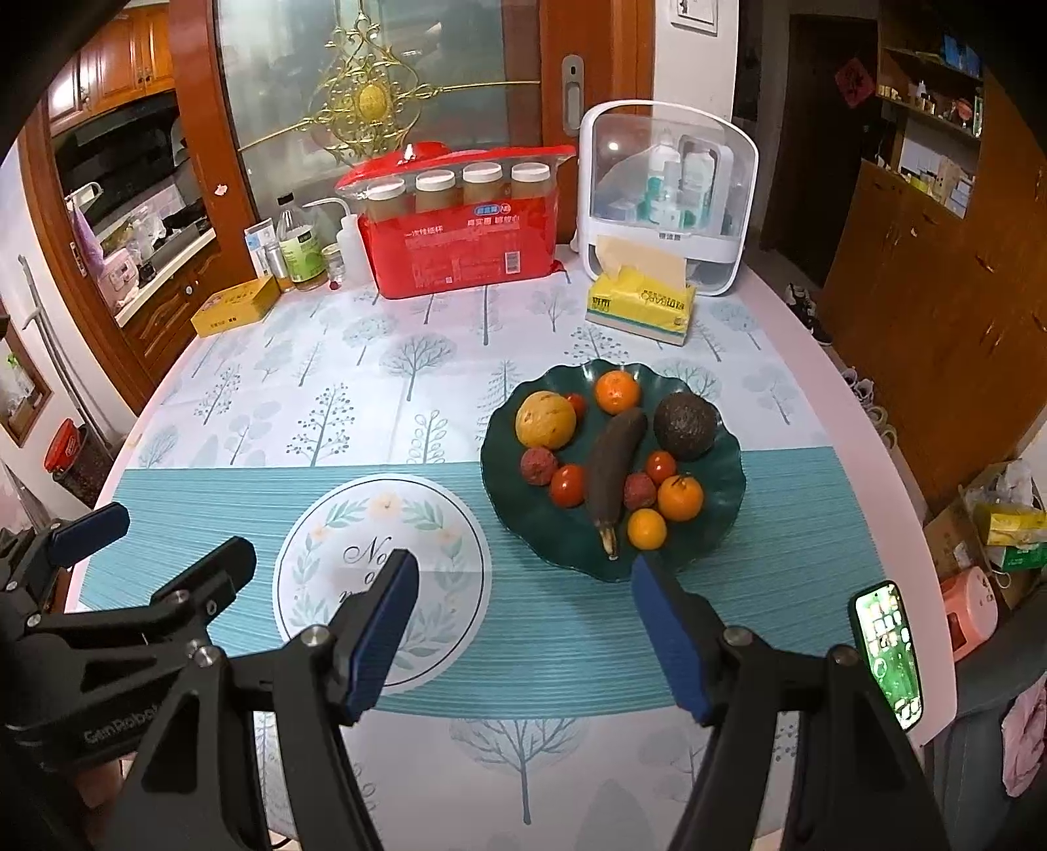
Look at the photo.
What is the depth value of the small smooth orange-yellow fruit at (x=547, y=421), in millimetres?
340
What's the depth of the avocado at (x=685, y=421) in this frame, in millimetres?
325
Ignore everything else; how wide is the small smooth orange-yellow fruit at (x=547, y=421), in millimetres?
53
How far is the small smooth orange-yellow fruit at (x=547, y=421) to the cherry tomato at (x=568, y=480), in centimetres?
5.5
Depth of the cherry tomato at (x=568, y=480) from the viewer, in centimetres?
32.1
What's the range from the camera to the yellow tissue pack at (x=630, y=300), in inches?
18.1
